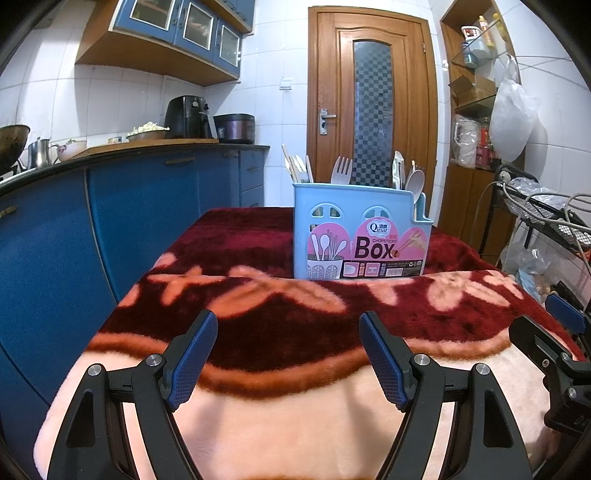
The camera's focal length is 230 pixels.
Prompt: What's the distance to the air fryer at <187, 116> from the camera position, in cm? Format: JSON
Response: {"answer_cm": 88.0}

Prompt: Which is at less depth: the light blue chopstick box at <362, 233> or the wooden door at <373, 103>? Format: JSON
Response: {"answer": "light blue chopstick box"}

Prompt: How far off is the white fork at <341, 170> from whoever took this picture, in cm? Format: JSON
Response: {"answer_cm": 28.8}

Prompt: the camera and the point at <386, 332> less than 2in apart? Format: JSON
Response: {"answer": false}

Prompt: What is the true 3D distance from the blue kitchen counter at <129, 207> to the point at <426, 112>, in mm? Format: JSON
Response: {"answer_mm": 1627}

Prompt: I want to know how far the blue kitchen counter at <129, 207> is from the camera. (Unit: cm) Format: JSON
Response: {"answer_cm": 50.7}

